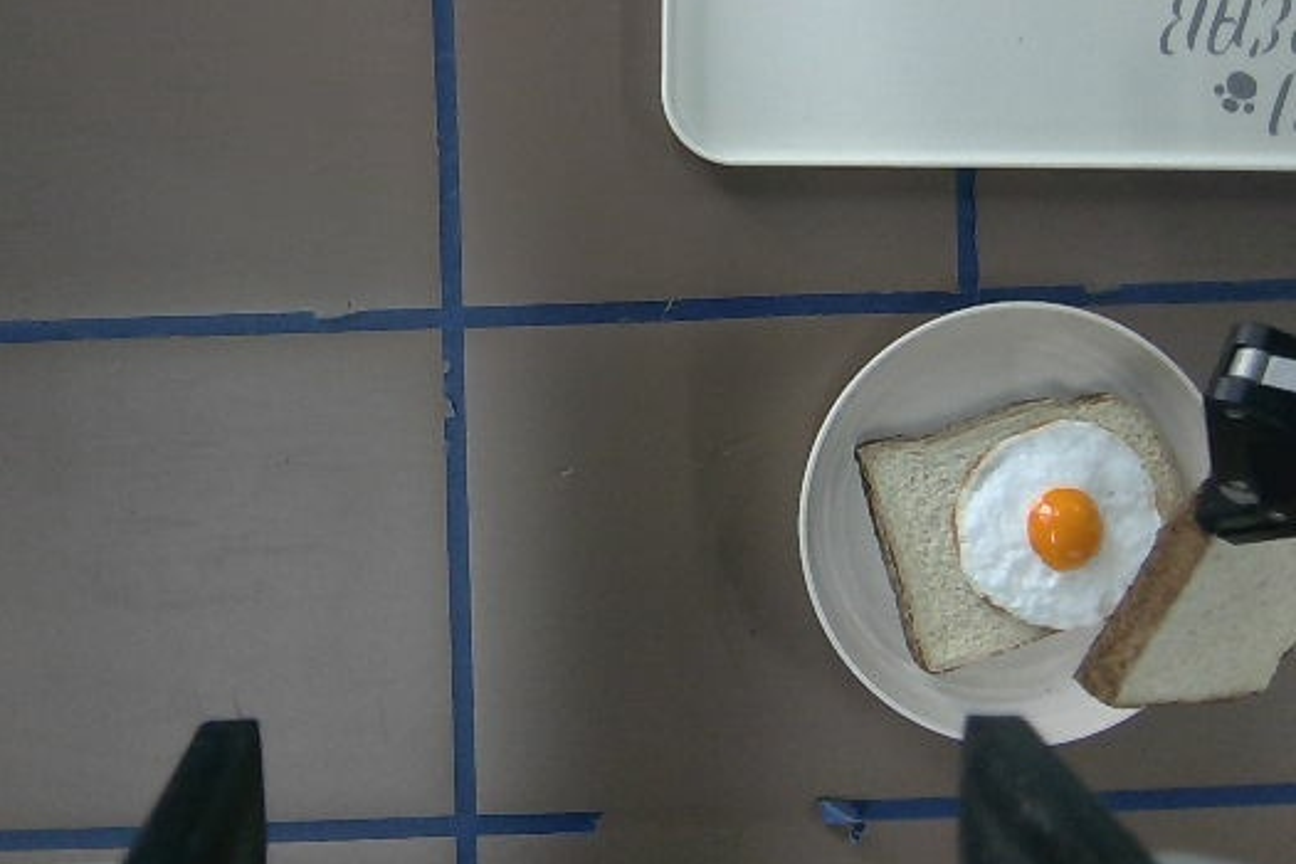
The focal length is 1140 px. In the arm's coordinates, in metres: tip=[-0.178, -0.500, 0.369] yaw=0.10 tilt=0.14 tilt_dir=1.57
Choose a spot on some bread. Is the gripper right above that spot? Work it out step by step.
Bread: at (914, 475)
Spot straight below the gripper: (537, 482)
Error right in the image ~ 0.169 m
Error up in the image ~ 0.001 m
Image right, in the arm's axes = (cos(yaw), sin(yaw)) = (cos(0.10), sin(0.10)) = (0.995, 0.100)
Image up, in the arm's axes = (-sin(yaw), cos(yaw)) = (-0.100, 0.995)
Move = error right * image right + error up * image up = 0.169 * (0.995, 0.100) + 0.001 * (-0.100, 0.995) = (0.168, 0.018) m
New position = tip + move = (-0.178, -0.500) + (0.168, 0.018) = (-0.010, -0.482) m
Distance to move = sqrt(0.168**2 + 0.018**2) = 0.169 m
Lined up (within 0.02 m)? 0.169 >= 0.02, so no
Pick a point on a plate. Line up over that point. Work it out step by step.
Plate: at (991, 356)
Spot straight below the gripper: (537, 482)
Error right in the image ~ 0.208 m
Error up in the image ~ 0.053 m
Image right, in the arm's axes = (cos(yaw), sin(yaw)) = (cos(0.10), sin(0.10)) = (0.995, 0.100)
Image up, in the arm's axes = (-sin(yaw), cos(yaw)) = (-0.100, 0.995)
Move = error right * image right + error up * image up = 0.208 * (0.995, 0.100) + 0.053 * (-0.100, 0.995) = (0.202, 0.074) m
New position = tip + move = (-0.178, -0.500) + (0.202, 0.074) = (0.024, -0.426) m
Distance to move = sqrt(0.202**2 + 0.074**2) = 0.215 m
Already lined up (within 0.02 m)? 0.215 >= 0.02, so no
